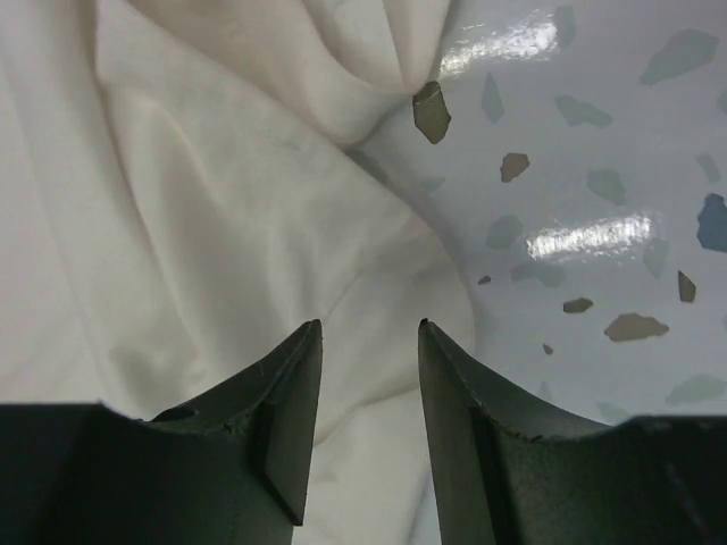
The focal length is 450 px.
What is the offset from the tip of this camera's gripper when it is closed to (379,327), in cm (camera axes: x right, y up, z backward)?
(0.4, -0.2, -3.8)

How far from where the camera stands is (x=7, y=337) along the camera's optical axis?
23.9cm

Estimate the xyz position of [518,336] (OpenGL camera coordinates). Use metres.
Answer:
(0.058, -0.023, -0.177)

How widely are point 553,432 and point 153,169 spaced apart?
151mm

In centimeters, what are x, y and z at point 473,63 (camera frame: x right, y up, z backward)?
(3.3, 7.0, -14.4)

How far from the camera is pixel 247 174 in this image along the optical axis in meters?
0.16

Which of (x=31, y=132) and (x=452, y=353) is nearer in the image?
(x=452, y=353)

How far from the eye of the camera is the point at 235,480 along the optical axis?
60mm

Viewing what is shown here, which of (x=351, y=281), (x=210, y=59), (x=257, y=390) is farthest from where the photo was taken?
(x=351, y=281)

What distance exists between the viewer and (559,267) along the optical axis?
16.3 cm

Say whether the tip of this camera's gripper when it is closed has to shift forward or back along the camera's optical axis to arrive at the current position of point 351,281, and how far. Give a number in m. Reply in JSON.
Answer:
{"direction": "forward", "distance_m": 0.031}

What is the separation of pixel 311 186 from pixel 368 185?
0.02 m

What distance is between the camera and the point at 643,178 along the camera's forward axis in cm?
14.6

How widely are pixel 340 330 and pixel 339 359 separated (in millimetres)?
15

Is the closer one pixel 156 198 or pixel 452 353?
pixel 452 353

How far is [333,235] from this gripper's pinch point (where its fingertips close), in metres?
0.04

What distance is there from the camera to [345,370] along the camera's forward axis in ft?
0.65

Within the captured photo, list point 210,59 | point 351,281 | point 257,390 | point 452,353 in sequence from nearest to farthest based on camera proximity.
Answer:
1. point 257,390
2. point 452,353
3. point 210,59
4. point 351,281

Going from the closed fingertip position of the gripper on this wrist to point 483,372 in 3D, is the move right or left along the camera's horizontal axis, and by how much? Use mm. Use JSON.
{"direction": "right", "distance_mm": 26}

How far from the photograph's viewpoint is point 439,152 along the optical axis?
0.16m

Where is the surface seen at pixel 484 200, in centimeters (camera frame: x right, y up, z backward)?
(4.0, 2.8, -16.0)

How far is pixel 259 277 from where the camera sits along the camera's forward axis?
17.9 cm

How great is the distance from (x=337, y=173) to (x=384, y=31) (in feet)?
0.16

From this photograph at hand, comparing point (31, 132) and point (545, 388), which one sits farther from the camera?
point (545, 388)

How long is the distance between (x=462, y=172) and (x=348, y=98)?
0.05 m

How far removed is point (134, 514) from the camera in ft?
0.14

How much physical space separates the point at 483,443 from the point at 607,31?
13.2cm
